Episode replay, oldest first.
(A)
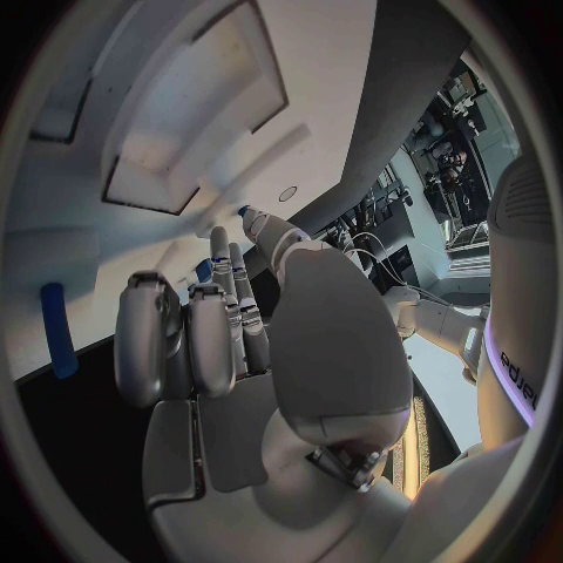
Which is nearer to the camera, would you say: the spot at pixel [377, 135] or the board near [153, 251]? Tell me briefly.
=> Closer: the board near [153, 251]
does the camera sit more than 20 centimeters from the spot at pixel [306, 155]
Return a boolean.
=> false
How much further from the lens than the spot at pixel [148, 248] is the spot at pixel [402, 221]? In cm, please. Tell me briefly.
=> Estimated 101.2 centimeters.
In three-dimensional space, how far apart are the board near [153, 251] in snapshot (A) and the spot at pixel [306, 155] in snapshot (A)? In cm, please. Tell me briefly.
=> I'd say 14.1 centimeters.
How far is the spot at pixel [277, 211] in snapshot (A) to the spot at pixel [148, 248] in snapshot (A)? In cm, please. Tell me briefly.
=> They're about 14.1 centimeters apart.
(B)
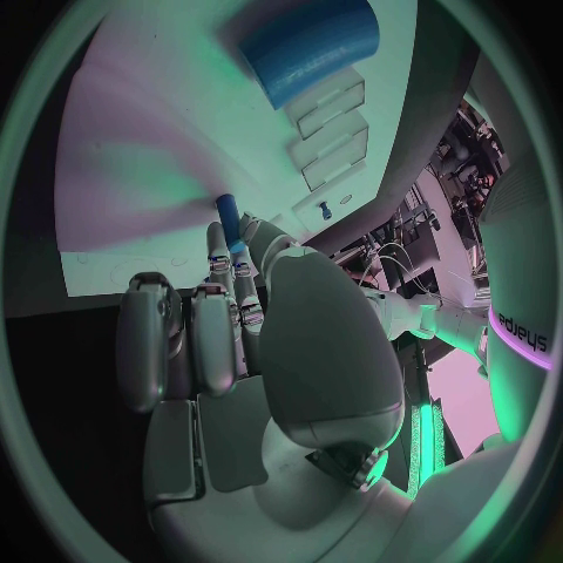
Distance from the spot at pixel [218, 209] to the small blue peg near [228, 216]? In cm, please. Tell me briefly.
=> Close to 1.4 centimeters.
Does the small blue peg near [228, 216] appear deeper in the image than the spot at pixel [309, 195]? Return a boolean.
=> false
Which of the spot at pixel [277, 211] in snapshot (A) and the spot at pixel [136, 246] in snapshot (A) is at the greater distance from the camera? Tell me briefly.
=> It would be the spot at pixel [277, 211] in snapshot (A).
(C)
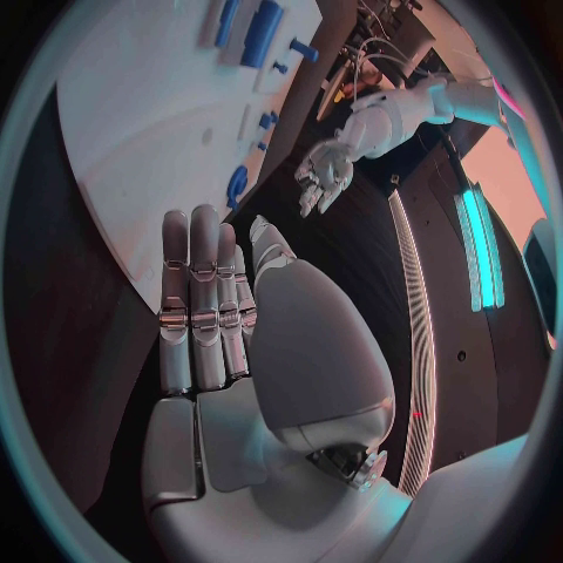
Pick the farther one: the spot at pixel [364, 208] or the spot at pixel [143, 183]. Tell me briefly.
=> The spot at pixel [364, 208] is further away.
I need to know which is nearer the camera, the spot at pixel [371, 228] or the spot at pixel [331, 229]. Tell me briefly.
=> Looks like the spot at pixel [331, 229].
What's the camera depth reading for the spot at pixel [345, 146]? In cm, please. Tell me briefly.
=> The spot at pixel [345, 146] sits about 27.1 centimeters away.
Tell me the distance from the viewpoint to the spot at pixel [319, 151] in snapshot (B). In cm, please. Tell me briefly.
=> Estimated at 11.0 centimeters.
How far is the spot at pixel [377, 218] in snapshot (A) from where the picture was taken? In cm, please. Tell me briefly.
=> Looks like 121.2 centimeters.
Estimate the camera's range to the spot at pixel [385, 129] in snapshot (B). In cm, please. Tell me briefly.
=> Estimated at 12.0 centimeters.
